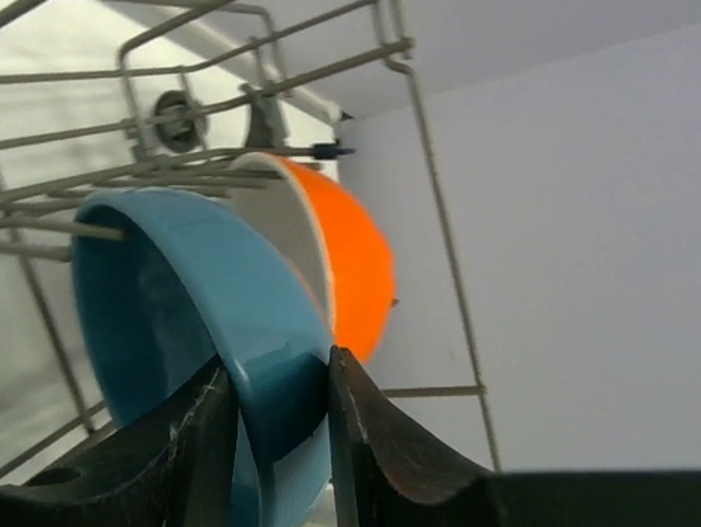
**Question:** Say how far the surface at 406,475 is from the surface at 65,347.
A) 48.2 cm B) 98.5 cm C) 11.6 cm D) 23.6 cm
**Answer:** D

**Question:** Tell me the distance from the viewpoint to the surface at 340,41.
A) 21.2 cm B) 14.0 cm C) 32.1 cm D) 48.8 cm
**Answer:** D

**Question:** Give an estimate of the distance between the surface at 92,130 and the surface at 127,312.
A) 46.2 cm B) 24.8 cm C) 13.4 cm D) 7.2 cm
**Answer:** C

**Question:** Can you tell how far the surface at 92,130 is from the camera?
A) 29.7 cm B) 64.1 cm
**Answer:** A

**Question:** How far away does the surface at 65,347 sit from the point where this was shot?
A) 5.2 cm B) 26.4 cm C) 8.9 cm D) 15.4 cm
**Answer:** B

**Question:** I want to know how far the surface at 429,100 is from the surface at 461,161.
A) 4.0 cm B) 7.3 cm
**Answer:** B

